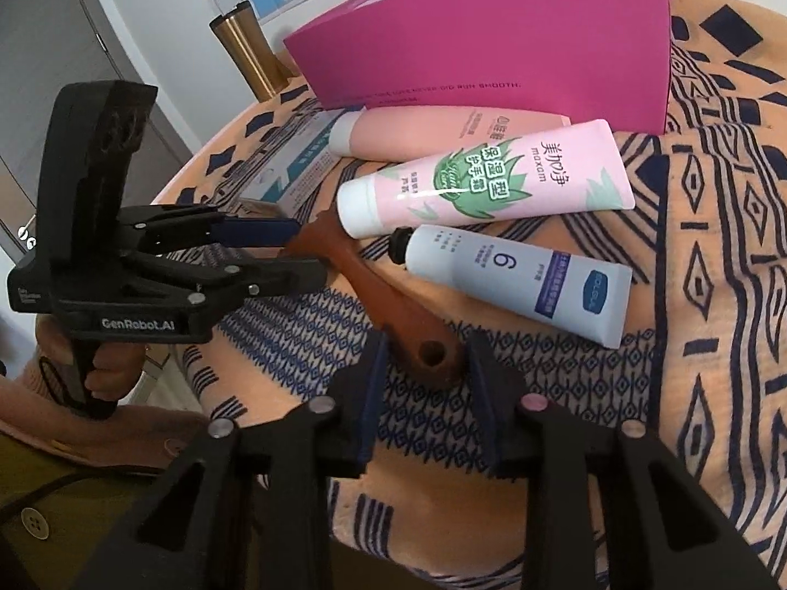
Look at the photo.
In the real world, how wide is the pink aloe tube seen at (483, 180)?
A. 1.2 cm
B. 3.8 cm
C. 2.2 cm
B.

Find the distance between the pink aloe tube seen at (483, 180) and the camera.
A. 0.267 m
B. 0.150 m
B.

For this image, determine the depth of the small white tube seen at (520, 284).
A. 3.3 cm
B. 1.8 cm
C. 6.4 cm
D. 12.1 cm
D.

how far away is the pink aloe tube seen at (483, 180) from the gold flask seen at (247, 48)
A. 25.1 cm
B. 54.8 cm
B.

